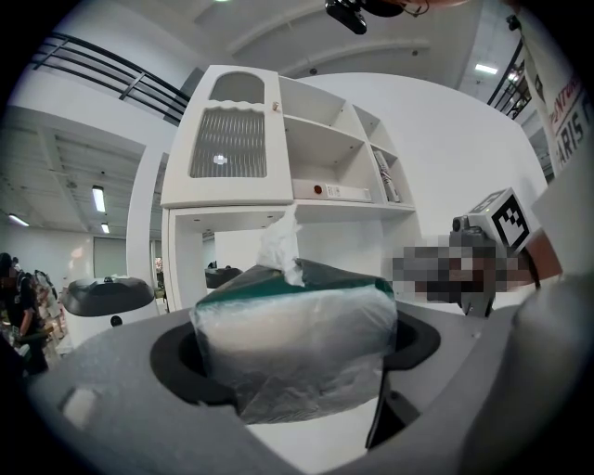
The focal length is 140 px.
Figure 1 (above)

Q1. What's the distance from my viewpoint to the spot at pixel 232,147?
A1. 29.6 cm.

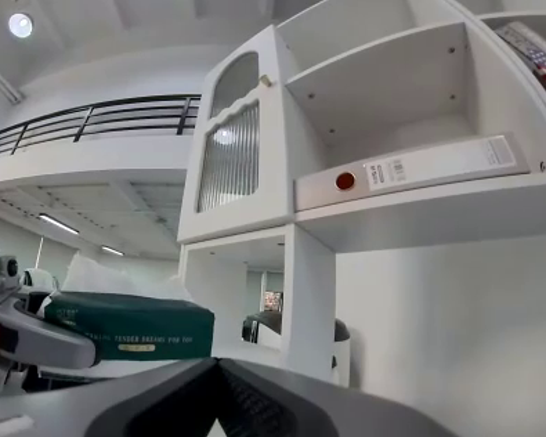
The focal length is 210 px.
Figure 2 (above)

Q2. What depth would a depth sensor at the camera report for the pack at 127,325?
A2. 12.1 cm.

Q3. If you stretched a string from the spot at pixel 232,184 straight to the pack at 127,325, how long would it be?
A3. 33.3 cm.

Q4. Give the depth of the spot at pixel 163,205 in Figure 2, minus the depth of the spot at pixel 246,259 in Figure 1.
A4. 183.6 cm.

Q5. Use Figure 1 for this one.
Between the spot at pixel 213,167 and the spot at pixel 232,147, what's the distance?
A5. 7.3 cm.

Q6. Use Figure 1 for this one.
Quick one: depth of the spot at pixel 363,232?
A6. 87.5 cm.

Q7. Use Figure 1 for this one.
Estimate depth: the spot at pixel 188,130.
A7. 25.0 cm.

